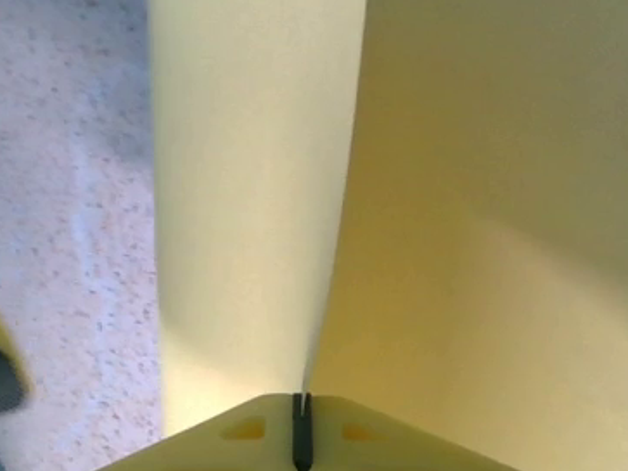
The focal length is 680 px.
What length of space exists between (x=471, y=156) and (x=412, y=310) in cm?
3.6

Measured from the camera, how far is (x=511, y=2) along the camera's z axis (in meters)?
0.109

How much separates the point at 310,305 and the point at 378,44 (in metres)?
0.066

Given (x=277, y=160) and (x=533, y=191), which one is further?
(x=277, y=160)

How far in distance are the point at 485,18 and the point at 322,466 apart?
0.079 m

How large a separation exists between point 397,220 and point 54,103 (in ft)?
0.614

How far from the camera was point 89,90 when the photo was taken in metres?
0.241

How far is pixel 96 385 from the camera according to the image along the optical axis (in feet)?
0.960

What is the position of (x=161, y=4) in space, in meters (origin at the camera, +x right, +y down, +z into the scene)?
(-0.044, -0.067, 0.191)

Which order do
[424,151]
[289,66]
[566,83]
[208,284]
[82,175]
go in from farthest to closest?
[82,175]
[208,284]
[289,66]
[424,151]
[566,83]

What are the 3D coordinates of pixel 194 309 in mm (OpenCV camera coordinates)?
(-37, 22, 211)

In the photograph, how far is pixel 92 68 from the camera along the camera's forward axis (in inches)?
9.31

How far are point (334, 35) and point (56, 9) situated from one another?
0.515 ft

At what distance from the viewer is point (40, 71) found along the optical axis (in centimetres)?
27.6

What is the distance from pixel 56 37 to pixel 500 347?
0.693 ft

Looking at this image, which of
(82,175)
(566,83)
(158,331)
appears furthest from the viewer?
(82,175)

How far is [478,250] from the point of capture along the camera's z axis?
4.92 inches

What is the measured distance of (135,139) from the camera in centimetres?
22.1

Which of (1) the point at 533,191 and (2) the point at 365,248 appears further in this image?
(2) the point at 365,248

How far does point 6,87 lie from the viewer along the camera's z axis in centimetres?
31.3

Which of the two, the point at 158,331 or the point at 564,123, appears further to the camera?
the point at 158,331

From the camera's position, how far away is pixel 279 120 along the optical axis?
0.161 metres

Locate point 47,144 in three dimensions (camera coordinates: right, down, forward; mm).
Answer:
(-114, -39, 284)
